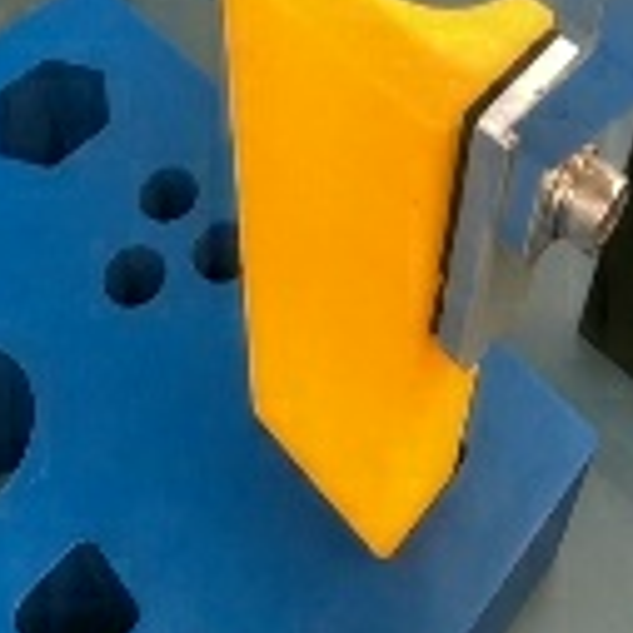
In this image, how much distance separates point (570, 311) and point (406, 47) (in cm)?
19.2

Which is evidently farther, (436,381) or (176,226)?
(176,226)

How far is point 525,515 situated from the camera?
0.628 ft

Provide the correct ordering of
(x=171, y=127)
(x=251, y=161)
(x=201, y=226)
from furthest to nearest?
1. (x=171, y=127)
2. (x=201, y=226)
3. (x=251, y=161)

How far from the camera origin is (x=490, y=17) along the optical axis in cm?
11.9

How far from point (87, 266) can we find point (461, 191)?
0.148 meters

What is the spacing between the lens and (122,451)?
20.2cm

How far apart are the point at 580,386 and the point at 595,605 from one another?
6.2cm

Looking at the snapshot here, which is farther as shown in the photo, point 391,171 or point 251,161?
point 251,161

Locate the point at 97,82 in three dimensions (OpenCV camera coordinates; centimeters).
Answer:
(-7.9, -6.4, 28.5)

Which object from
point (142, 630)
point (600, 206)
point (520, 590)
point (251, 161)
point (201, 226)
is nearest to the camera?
point (600, 206)

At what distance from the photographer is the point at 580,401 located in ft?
0.881

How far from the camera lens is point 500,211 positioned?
11.3 centimetres

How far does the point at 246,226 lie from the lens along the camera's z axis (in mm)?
155

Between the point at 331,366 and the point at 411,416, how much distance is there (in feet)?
0.058

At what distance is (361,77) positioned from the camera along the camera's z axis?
0.116 metres

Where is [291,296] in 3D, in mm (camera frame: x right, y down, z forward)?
(-5, -3, 154)

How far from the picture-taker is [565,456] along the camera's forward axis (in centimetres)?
20.0

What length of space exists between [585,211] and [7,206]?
0.633 ft

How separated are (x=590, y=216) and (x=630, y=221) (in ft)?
0.489

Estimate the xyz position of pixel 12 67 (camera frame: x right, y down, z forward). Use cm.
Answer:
(-11.0, -6.7, 28.3)

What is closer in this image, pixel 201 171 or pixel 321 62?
pixel 321 62

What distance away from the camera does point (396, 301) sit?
0.131 m
